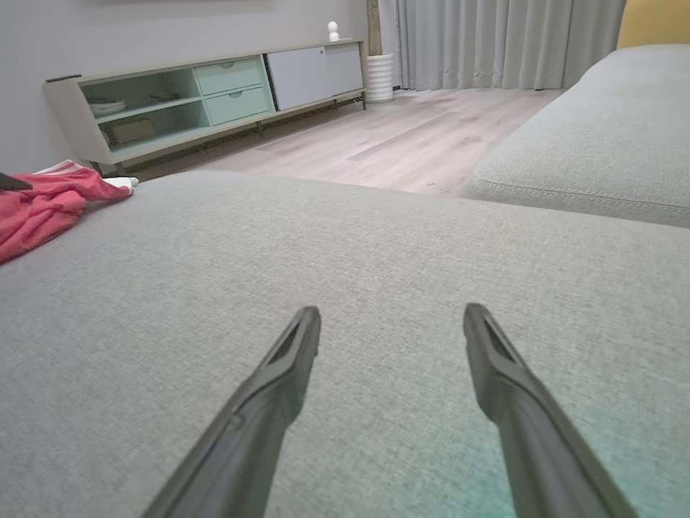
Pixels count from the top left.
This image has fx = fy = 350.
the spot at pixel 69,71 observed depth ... 1.8 m
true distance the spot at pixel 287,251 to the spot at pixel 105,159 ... 1.9 m
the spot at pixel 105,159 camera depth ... 1.8 m
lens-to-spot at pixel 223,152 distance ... 2.3 m
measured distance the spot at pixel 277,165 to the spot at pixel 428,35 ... 2.4 m
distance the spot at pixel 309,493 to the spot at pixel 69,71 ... 2.3 m
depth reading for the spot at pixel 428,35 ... 3.4 m
